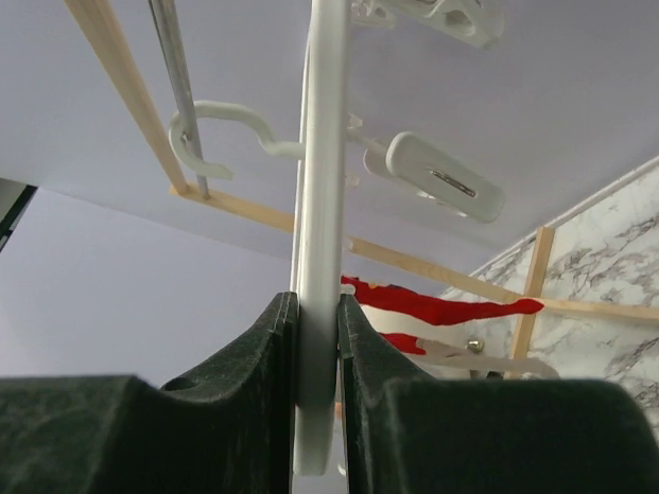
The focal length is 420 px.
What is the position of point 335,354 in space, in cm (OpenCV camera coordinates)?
(0.2, 3.4, 13.1)

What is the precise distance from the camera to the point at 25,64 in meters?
0.56

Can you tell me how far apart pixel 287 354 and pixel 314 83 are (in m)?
0.09

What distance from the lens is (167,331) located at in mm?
839

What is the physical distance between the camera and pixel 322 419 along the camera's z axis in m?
0.13

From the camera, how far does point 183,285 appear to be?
88.8cm

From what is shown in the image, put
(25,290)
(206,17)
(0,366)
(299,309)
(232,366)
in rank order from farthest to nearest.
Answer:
(25,290) > (0,366) > (206,17) > (299,309) > (232,366)

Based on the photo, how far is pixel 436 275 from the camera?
25.06 inches

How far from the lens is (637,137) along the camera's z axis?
55.0 centimetres

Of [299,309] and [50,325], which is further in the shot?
[50,325]

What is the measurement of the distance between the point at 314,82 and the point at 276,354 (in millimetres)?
89

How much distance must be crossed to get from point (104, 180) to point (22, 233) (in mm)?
207

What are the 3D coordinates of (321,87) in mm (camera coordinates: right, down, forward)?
(-3, -51, 134)

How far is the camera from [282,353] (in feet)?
0.29

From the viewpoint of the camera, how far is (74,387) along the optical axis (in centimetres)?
3.3

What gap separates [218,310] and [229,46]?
1.831 ft

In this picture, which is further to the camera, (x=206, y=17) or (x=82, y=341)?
(x=82, y=341)

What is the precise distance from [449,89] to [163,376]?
70.8 centimetres

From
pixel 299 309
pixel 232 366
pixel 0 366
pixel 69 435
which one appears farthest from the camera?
pixel 0 366

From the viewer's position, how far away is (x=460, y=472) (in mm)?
28

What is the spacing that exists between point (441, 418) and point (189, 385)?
53 mm

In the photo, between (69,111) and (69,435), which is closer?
(69,435)

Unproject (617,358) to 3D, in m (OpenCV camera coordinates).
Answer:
(0.372, 0.145, 0.526)
